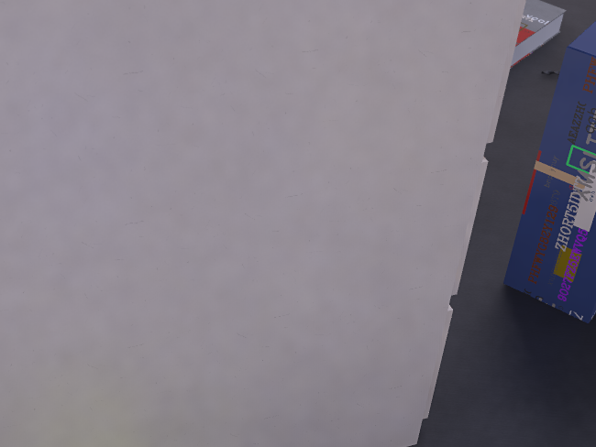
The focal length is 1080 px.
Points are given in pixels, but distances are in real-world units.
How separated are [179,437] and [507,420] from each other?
22.8 cm

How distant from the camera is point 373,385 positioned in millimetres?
621

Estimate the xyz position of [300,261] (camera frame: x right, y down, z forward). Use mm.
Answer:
(1, 19, 537)

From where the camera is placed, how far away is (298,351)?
57.8 cm

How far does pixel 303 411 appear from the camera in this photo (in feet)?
2.00

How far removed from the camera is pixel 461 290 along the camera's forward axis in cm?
79.3

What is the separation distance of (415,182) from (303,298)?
0.273ft

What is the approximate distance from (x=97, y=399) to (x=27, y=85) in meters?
0.19

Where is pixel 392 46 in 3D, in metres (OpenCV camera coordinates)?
(0.042, -0.078, 0.477)

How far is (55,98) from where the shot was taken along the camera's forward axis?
16.87 inches

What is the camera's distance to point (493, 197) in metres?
0.89

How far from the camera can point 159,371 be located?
54.7 centimetres

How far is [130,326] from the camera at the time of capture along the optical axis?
0.52m

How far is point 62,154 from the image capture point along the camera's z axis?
0.45 m

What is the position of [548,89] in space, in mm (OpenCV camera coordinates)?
(240, -128, 1037)
